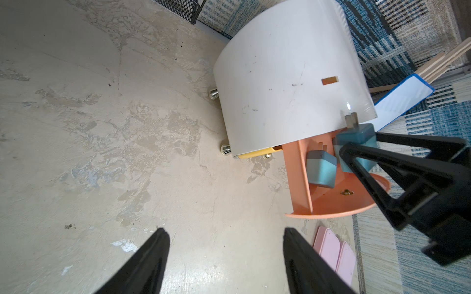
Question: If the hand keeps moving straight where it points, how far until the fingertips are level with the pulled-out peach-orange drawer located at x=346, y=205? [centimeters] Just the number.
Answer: 9.2

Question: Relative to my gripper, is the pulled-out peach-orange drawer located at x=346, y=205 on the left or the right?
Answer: right

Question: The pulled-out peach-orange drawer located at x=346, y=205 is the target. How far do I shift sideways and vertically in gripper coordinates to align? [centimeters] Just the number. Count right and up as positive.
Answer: [15.2, -7.5]

